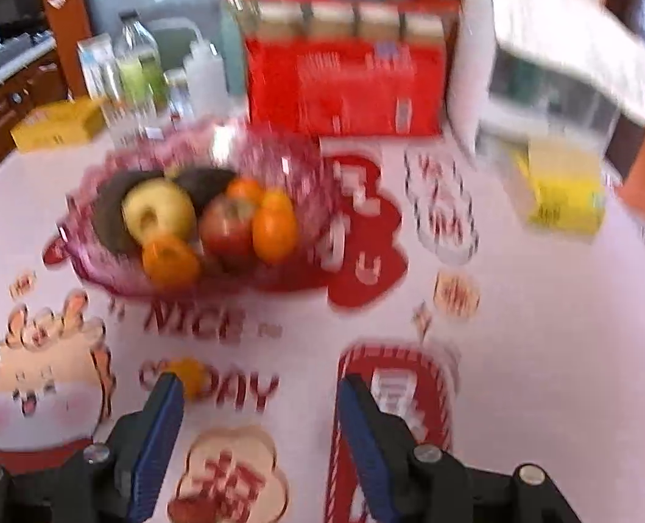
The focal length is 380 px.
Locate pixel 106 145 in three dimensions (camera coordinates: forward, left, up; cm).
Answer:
(50.8, 34.0, 19.7)

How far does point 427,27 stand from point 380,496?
20.95 inches

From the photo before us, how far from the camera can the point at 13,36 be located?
3.568 ft

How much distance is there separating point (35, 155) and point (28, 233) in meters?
0.235

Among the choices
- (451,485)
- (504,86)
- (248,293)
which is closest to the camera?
(451,485)

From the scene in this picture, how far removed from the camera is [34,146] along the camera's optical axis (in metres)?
0.499

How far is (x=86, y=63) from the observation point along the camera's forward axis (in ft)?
1.731

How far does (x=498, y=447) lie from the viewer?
25.4cm

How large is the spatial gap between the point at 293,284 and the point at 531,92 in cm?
41.0

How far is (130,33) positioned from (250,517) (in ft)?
2.159

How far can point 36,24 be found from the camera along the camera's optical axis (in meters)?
1.190

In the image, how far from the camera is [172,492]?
21.3cm

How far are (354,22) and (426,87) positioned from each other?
0.136m

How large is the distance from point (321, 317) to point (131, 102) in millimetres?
495

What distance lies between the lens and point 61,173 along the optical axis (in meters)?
0.458

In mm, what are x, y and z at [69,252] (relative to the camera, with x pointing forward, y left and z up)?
(265, 215, 11)

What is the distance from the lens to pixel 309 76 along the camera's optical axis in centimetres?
43.9

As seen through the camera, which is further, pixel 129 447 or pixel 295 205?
pixel 295 205

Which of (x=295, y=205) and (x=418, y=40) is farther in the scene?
(x=418, y=40)

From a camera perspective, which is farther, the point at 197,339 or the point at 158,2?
the point at 158,2

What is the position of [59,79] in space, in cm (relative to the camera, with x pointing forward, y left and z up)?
(132.5, 123.3, 93.8)

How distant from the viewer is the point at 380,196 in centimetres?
44.4

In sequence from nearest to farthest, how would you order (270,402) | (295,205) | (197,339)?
(270,402)
(197,339)
(295,205)
